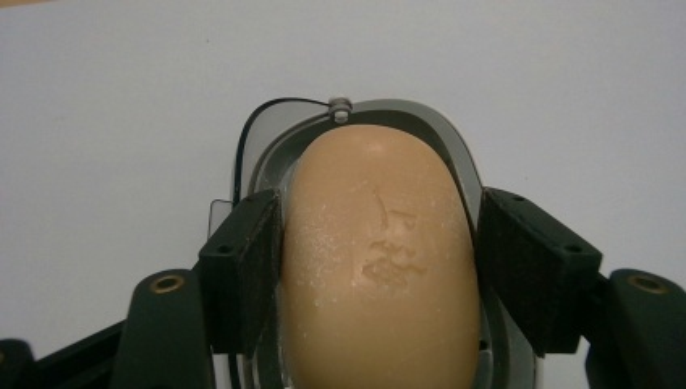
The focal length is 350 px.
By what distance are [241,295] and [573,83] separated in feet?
0.777

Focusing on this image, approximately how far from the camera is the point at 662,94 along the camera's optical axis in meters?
0.210

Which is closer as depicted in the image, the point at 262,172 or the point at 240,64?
the point at 262,172

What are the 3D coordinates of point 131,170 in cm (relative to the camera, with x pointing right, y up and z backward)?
(-11.2, 1.3, -18.5)

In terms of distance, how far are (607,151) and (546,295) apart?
16.4 centimetres

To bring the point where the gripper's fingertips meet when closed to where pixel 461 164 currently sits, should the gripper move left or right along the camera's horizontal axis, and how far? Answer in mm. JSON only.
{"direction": "right", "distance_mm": 26}

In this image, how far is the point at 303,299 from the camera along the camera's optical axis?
0.077 metres

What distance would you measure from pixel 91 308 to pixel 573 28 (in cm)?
32.9

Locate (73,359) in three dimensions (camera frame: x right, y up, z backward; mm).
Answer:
(-47, -29, -61)

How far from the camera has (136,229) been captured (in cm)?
16.8

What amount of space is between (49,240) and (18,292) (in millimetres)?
25

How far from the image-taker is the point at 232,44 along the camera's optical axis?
236mm

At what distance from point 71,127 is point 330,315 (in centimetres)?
21.0

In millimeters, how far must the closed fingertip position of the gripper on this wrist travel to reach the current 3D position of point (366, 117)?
40

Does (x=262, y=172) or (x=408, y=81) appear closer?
(x=262, y=172)

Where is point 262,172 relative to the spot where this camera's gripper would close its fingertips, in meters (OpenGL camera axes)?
(-0.040, 0.016, -0.020)

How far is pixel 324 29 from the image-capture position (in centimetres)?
24.3

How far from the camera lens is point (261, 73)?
0.221 metres

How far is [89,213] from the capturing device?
0.567ft

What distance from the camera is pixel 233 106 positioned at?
0.208 m

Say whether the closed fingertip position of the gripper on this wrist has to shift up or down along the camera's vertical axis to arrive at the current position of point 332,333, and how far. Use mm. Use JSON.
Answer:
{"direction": "down", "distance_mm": 21}

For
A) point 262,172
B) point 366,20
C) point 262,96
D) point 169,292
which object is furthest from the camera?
point 366,20

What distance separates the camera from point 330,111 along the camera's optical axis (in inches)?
5.52

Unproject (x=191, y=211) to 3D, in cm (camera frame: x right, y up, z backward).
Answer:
(-7.5, -0.8, -17.3)

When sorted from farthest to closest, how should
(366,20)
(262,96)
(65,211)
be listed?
(366,20)
(262,96)
(65,211)

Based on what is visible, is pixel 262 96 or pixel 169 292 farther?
pixel 262 96
